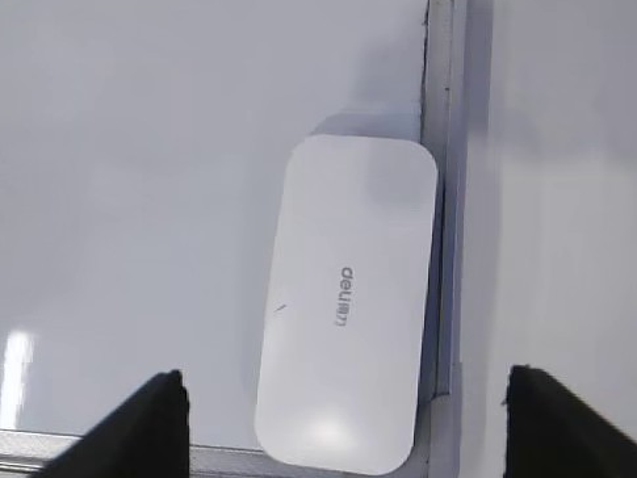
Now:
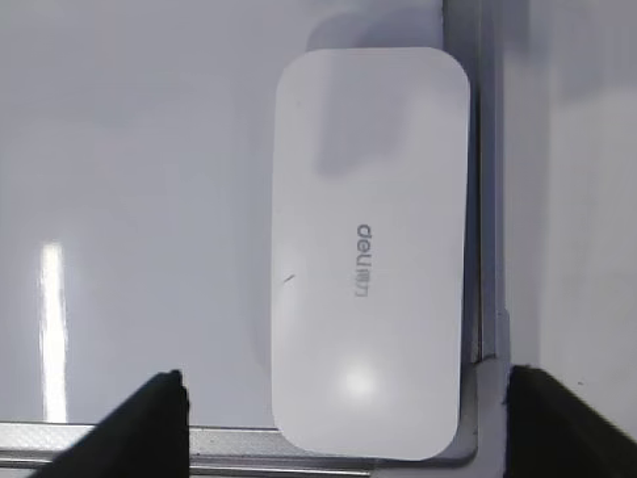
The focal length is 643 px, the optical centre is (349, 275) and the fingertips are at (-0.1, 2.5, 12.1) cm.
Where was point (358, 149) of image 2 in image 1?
[346, 209]
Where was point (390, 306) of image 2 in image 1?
[364, 336]
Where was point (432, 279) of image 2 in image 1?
[400, 316]
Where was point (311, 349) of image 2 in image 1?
[294, 369]
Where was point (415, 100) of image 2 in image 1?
[394, 176]
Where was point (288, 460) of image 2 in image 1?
out of view
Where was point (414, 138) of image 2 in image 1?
[392, 205]
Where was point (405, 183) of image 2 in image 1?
[382, 237]
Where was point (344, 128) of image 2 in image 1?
[337, 192]
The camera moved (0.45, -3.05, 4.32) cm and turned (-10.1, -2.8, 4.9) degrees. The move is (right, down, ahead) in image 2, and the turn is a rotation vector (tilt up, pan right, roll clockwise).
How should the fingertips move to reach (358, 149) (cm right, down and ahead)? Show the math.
Match in image 1: (346, 209)
Lens distortion: small
Without the rotation = (346, 209) rotated by (10.1, 2.8, -4.9) degrees = (367, 90)
Shift in y = 90 - 149 = -59 px
Pixels from centre = 90 - 275 = -185 px
Depth = (focal length * move down - pixels from centre * move ahead) / shift = (643 * (-3.05) - (-185) * 4.32) / (-59) = (-1961.15 - (-799.2)) / (-59) = -1161.95 / (-59) = 19.7 cm
Right of the camera = (x - centre x) * depth / focal length = (358 - 349) * 19.7 / 643 = 0.3 cm
Down from the camera = (y - centre y) * depth / focal length = (149 - 275) * 19.7 / 643 = -3.9 cm
From the fingertips = (right, down, depth) - fingertips = (0.3, -3.9, 19.7) - (-0.1, 2.5, 12.1) = (0.4, -6.4, 7.6) cm
Would closing now pinch that exact spot? no
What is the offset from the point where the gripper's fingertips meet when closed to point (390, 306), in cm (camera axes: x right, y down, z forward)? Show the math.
Match in image 1: (364, 336)
Lens distortion: small
Without the rotation = (364, 336) rotated by (10.1, 2.8, -4.9) degrees = (396, 220)
Shift in y = 220 - 306 = -86 px
Pixels from centre = 220 - 275 = -55 px
Depth = (focal length * move down - pixels from centre * move ahead) / shift = (643 * (-3.05) - (-55) * 4.32) / (-86) = (-1961.15 - (-237.6)) / (-86) = -1723.55 / (-86) = 20.0 cm
Right of the camera = (x - centre x) * depth / focal length = (390 - 349) * 20.0 / 643 = 1.3 cm
Down from the camera = (y - centre y) * depth / focal length = (306 - 275) * 20.0 / 643 = 1.0 cm
From the fingertips = (right, down, depth) - fingertips = (1.3, 1.0, 20.0) - (-0.1, 2.5, 12.1) = (1.4, -1.5, 7.9) cm
Would closing now pinch that exact spot? no
